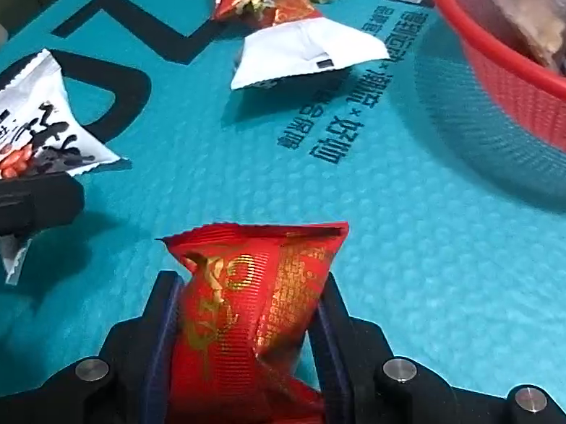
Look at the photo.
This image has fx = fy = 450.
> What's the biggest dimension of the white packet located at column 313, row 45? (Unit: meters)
0.067
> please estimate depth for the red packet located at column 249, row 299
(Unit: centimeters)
9.6
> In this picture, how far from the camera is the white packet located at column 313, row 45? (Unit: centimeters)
21.2
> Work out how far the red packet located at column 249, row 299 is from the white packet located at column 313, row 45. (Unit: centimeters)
15.0
